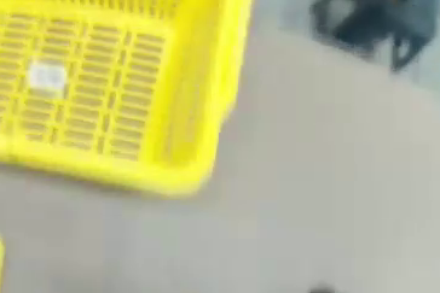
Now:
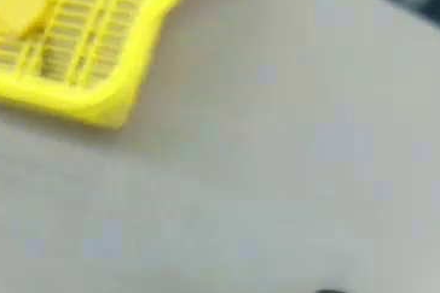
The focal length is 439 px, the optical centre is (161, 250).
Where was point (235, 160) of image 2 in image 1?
[237, 199]
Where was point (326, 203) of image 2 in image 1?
[310, 223]
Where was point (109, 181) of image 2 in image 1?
[140, 226]
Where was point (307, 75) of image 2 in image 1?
[285, 121]
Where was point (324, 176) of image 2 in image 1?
[306, 202]
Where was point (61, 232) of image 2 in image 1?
[104, 273]
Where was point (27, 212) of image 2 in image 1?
[72, 260]
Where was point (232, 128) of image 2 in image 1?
[232, 172]
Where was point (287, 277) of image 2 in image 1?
[287, 285]
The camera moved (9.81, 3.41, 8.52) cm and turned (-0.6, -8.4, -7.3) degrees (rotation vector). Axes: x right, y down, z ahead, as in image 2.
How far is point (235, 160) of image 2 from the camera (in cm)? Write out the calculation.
Match in image 1: (237, 199)
Lens distortion: small
With the camera's turn undone = (237, 199) rotated by (0.6, 8.4, 7.3) degrees = (312, 207)
Disparity in x = 312 - 235 = 77 px
Pixels from centre = 312 - 161 = 151 px
Depth = (focal length * move right - pixels from centre * move ahead) / disparity = (439 * 9.81 - 151 * 8.52) / 77 = (4306.59 - 1286.52) / 77 = 3020.07 / 77 = 39.2 cm
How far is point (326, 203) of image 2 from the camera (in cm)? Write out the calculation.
Match in image 1: (310, 223)
Lens distortion: too large to triangulate
Estimated depth ~ 38.6 cm
